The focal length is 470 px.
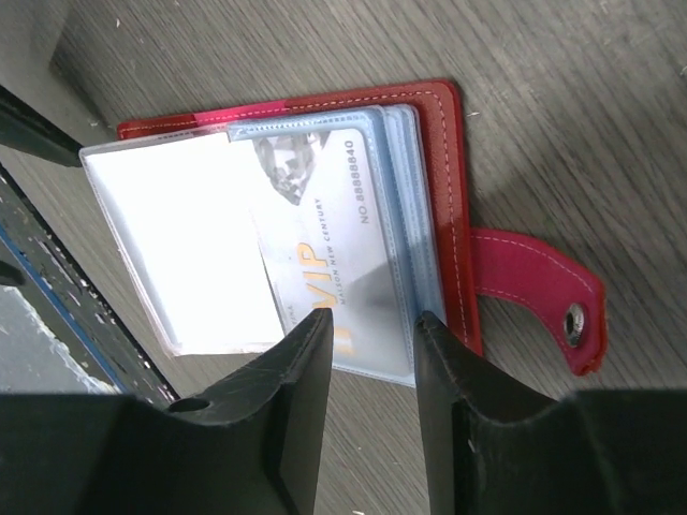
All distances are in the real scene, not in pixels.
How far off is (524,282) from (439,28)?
0.227ft

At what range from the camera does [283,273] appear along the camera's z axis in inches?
6.58

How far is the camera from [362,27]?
0.412ft

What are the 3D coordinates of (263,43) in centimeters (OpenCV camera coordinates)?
(-2.4, -6.7, 14.7)

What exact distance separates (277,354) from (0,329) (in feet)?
1.609

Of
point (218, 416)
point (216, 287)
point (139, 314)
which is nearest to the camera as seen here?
point (218, 416)

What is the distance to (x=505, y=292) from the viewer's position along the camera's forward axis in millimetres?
130

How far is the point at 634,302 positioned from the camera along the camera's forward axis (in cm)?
11.3

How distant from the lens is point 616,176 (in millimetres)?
104

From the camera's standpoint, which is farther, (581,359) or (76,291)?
(76,291)

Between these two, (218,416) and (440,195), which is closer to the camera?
(218,416)

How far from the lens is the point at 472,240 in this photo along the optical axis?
13.1 centimetres

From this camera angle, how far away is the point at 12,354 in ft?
1.604

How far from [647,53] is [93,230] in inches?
10.74

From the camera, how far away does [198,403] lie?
0.247 ft

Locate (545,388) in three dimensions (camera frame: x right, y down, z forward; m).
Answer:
(0.064, 0.041, 0.141)

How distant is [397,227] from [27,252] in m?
0.320
